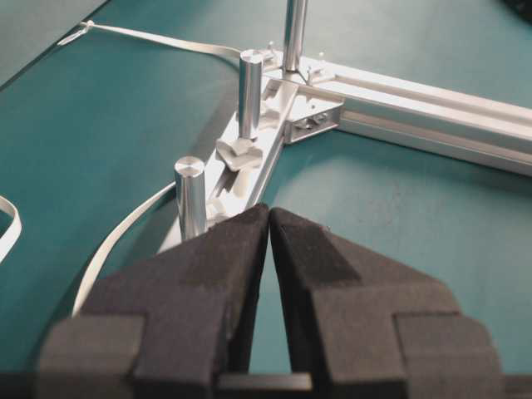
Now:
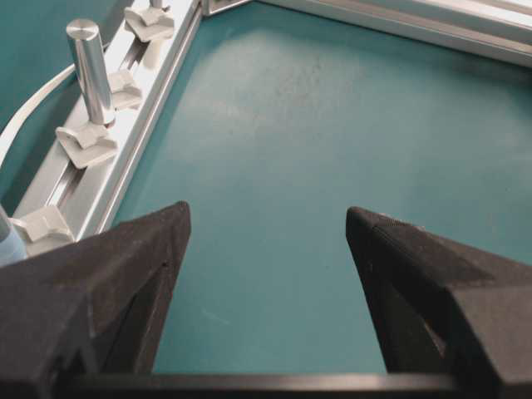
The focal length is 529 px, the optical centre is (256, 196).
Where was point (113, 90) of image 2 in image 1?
[207, 218]
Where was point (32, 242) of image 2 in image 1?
hidden
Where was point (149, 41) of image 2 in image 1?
[238, 171]
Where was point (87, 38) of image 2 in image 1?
[194, 175]
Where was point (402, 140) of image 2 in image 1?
[490, 270]
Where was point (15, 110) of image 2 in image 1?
[107, 232]
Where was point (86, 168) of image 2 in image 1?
hidden
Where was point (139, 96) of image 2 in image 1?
hidden
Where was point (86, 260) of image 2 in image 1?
on the gripper
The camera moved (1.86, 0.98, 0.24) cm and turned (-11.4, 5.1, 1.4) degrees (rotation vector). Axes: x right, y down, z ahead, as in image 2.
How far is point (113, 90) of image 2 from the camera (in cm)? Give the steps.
Same point in image 1: (207, 218)
Lens distortion: small
Corrected for the turn = (207, 218) rotated by (11.4, -5.1, -1.4) degrees = (157, 113)
Parallax in x = 157 - 113 = 44 px
Pixels from centre = 157 - 256 = -99 px
Depth = (focal length * move right - pixels from centre * move ahead) / parallax = (529 * 1.86 - (-99) * 0.24) / 44 = (983.94 - (-23.76)) / 44 = 1007.7 / 44 = 22.9 cm
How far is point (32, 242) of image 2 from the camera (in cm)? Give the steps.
Same point in image 1: hidden, so can't triangulate
Depth by eye ~ 19.7 cm
